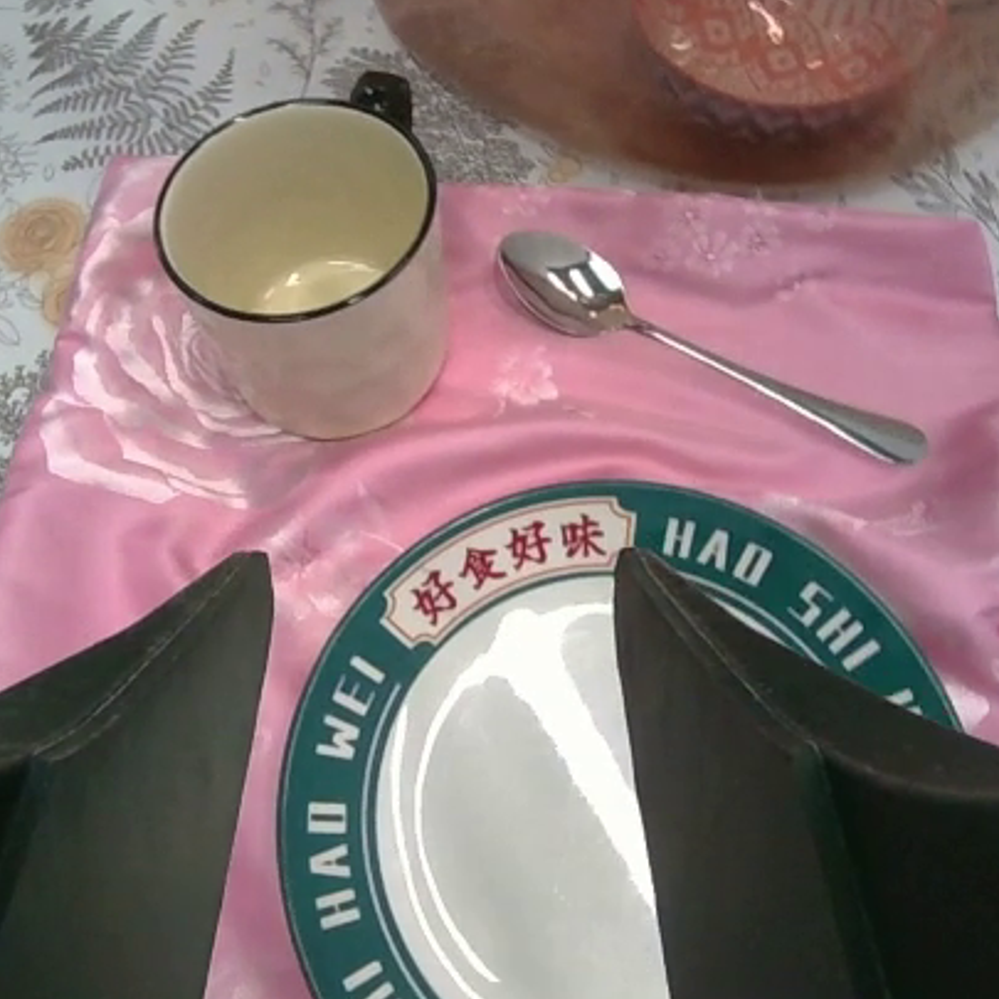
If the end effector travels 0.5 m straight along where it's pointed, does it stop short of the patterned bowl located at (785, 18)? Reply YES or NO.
NO.
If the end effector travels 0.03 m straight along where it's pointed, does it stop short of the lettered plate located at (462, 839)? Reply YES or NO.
NO.
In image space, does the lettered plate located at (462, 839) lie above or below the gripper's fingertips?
Below.
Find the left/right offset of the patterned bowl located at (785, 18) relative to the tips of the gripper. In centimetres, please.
11.2 cm to the right.
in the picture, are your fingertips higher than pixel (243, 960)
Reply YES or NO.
YES.
